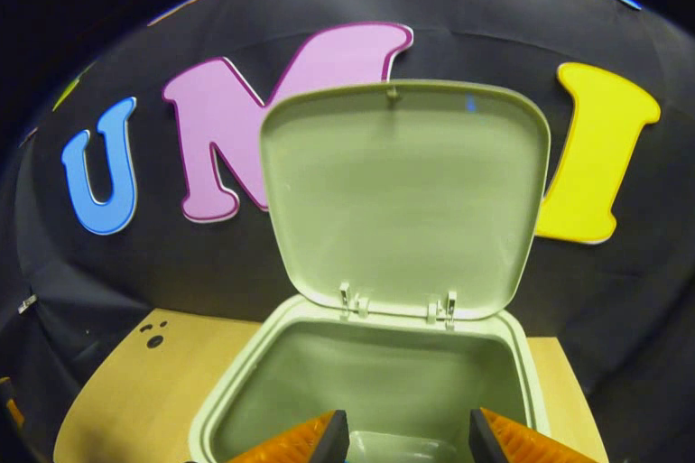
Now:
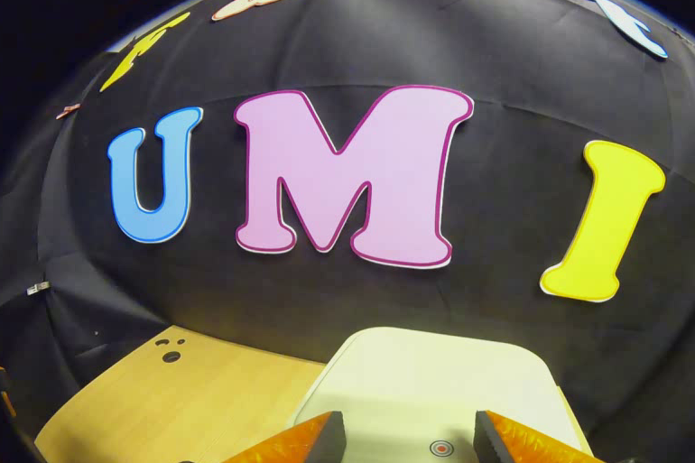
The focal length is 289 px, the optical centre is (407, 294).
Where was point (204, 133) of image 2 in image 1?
[140, 119]
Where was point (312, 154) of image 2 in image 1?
[240, 113]
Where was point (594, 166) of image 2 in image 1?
[572, 89]
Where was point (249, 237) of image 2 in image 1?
[194, 208]
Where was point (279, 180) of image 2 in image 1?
[211, 145]
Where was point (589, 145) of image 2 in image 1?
[563, 67]
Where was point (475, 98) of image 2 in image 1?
[414, 28]
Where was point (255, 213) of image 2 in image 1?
[195, 183]
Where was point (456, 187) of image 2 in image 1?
hidden
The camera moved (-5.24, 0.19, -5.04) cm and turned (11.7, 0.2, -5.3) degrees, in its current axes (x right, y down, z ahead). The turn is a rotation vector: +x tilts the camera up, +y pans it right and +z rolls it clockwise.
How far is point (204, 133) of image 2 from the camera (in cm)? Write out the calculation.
Same point in image 1: (140, 119)
Lens distortion: too large to triangulate
Depth ≈ 31.3 cm
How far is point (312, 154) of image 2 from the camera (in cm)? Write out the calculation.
Same point in image 1: (240, 113)
Lens distortion: too large to triangulate
Depth ≈ 34.0 cm
